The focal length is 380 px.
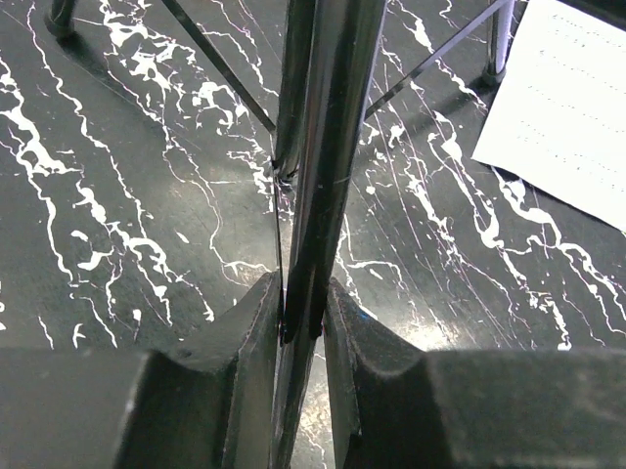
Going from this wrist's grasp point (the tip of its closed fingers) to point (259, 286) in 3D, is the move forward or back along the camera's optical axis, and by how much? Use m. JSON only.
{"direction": "back", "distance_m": 0.021}

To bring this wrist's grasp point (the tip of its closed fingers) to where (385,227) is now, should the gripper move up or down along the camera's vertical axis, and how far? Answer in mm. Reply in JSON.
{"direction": "up", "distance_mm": 26}

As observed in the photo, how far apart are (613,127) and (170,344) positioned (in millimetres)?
409

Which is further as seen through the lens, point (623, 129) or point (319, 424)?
point (623, 129)

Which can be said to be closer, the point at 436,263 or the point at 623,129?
the point at 436,263

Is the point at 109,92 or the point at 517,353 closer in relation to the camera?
the point at 517,353

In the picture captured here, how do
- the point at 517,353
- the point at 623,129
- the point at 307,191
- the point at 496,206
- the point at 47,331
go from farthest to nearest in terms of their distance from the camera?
the point at 623,129
the point at 496,206
the point at 47,331
the point at 307,191
the point at 517,353

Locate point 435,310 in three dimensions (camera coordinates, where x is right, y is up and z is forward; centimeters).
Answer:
(9.5, -5.3, 28.1)

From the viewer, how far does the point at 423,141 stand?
31.0 centimetres

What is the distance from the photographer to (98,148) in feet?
0.906

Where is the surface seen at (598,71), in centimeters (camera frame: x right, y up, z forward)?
(26.9, 15.3, 34.8)

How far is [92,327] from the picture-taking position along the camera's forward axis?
249mm

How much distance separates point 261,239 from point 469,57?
244 millimetres

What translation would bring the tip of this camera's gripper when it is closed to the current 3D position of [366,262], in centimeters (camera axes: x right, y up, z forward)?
(4.6, 0.0, 13.3)

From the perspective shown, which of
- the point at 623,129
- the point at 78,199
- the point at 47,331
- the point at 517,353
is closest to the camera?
the point at 517,353

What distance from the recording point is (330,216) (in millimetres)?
97

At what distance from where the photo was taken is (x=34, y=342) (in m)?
0.243

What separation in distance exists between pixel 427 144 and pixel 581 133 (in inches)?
5.68

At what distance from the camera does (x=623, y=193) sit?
322mm

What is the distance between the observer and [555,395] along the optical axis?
3.2cm

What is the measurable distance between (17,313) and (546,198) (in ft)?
1.310

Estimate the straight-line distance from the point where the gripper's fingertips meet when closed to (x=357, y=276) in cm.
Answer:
13.6

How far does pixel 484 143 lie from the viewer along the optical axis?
31.6 cm

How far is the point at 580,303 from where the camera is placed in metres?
0.296

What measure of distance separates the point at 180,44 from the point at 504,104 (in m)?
0.275

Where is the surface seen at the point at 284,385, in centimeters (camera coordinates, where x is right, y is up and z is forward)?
(-0.8, -5.3, 13.7)
